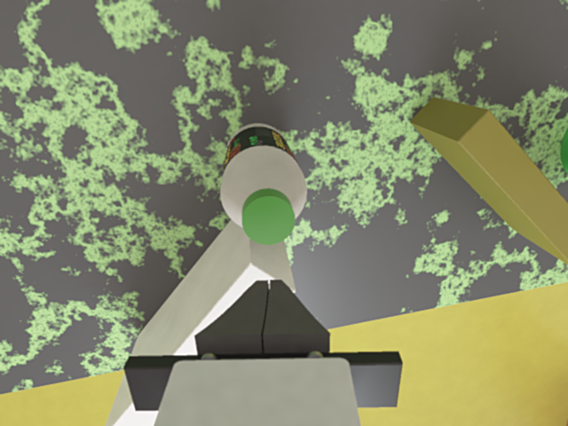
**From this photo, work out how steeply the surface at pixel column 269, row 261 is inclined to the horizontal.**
90 degrees

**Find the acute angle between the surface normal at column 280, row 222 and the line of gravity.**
0 degrees

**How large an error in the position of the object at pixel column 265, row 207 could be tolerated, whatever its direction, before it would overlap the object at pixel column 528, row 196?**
11 centimeters

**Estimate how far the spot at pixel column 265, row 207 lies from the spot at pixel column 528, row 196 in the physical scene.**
22 centimeters

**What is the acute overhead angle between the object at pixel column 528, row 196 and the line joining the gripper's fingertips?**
43 degrees

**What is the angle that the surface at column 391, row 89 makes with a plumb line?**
90 degrees

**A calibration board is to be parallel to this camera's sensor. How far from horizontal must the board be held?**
24 degrees

